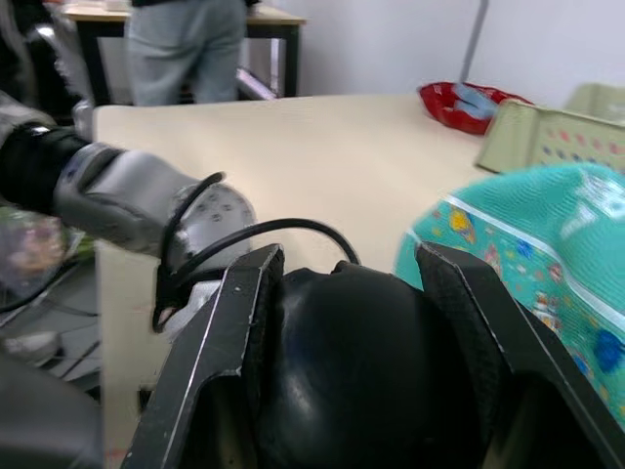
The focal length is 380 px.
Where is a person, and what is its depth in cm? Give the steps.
Position in the image: (185, 45)
Opposite edges: (126, 53), (239, 53)
Span in pixels = 239 - 126 = 113 px
Actual span ≈ 32.9 cm
Distance = focal length · actual span / span in pixels = 380 · 32.9 / 113 = 110.6 cm
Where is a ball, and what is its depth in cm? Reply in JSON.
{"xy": [361, 362], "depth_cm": 6.6}
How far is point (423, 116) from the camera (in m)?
0.749
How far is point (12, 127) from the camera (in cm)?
24.9
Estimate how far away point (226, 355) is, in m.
0.061
